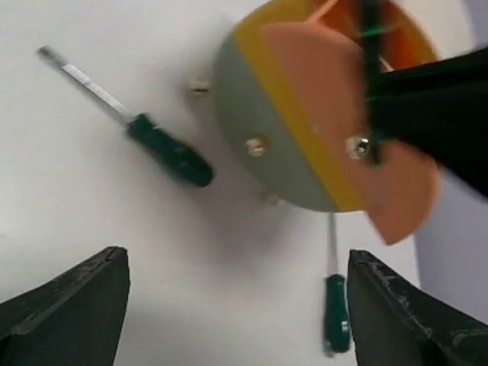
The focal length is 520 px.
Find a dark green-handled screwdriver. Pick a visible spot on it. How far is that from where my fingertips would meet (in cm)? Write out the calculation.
Where the fingertips would meet: pixel (235, 259), depth ≈ 14.9 cm
Dark green-handled screwdriver: pixel (183, 162), depth ≈ 50.0 cm
Forward = object depth - fingertip depth = 50.0 - 14.9 = 35.1 cm
Right of the fingertips ≈ -6.3 cm
Down from the fingertips ≈ -5.4 cm
Straight-line distance = √(forward² + right² + down²) = √(35.1² + (-6.3)² + (-5.4)²) = 36.1 cm
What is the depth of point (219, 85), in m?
0.515
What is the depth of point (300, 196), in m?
0.556
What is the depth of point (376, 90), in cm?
23.6
